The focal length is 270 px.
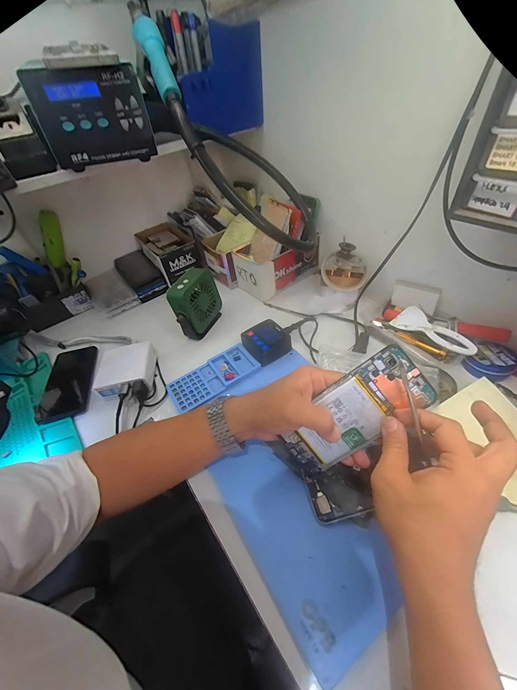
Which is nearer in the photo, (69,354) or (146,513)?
(146,513)

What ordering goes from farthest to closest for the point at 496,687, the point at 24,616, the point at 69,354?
1. the point at 69,354
2. the point at 24,616
3. the point at 496,687

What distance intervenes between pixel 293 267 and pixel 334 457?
411 mm

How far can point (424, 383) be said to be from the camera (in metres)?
0.27

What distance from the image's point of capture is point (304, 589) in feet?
0.85

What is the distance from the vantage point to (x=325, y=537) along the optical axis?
0.28 meters

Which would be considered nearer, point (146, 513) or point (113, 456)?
point (113, 456)

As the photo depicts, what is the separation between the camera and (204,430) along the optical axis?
306 mm

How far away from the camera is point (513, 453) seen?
22.2 centimetres

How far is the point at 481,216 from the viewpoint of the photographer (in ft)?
0.87

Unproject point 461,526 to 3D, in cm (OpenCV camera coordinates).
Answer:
(14.1, 12.6, 18.7)

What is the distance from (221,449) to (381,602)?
20.7cm

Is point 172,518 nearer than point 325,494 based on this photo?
No

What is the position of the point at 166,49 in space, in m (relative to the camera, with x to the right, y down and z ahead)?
(-0.140, -0.449, 0.407)

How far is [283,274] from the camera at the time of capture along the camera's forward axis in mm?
576

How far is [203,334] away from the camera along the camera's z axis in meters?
0.53

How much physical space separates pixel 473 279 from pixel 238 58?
55.3 cm

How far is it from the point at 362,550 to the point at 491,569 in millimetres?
123

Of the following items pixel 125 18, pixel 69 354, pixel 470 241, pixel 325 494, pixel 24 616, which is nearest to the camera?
pixel 24 616

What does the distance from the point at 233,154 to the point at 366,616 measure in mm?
894

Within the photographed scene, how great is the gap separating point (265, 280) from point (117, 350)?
314 mm

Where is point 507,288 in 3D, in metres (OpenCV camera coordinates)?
(0.348, -0.079, 0.373)

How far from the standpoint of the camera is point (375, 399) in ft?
0.91
